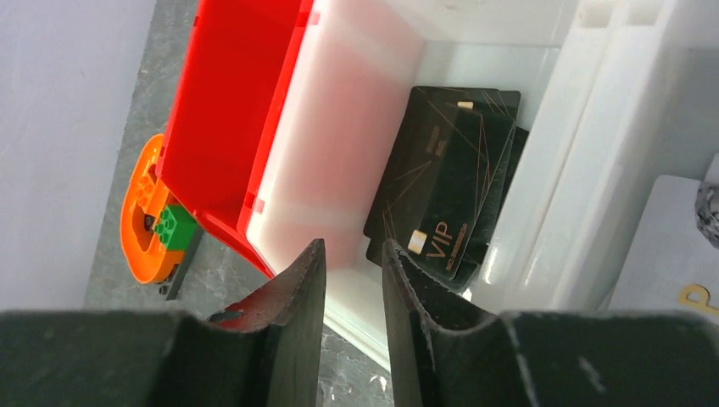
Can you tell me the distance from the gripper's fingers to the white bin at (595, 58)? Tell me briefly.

About 102 millimetres from the white bin at (595, 58).

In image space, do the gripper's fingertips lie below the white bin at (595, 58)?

Yes.

